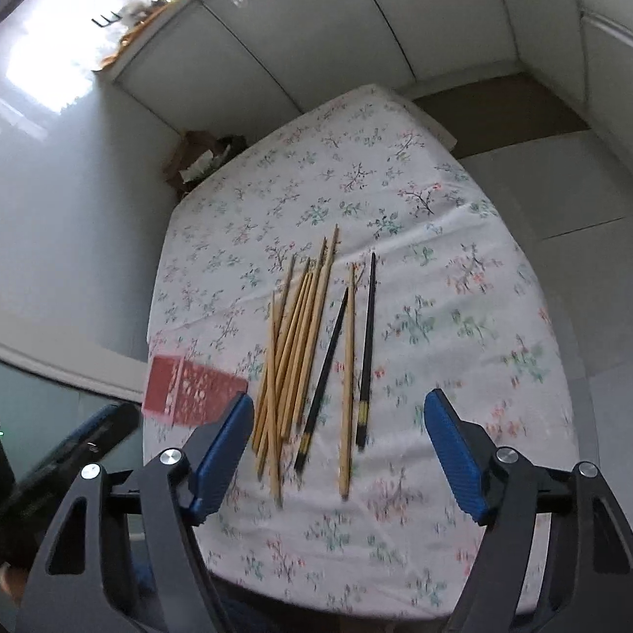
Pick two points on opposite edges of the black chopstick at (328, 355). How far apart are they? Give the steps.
Actual size ≈ 19.8 cm
Endpoints: (297, 472), (346, 289)
Apparent size = sqrt((346 - 297)^2 + (472 - 289)^2) = 189 px
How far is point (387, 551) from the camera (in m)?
0.21
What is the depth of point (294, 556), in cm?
24.1
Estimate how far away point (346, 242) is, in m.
0.35
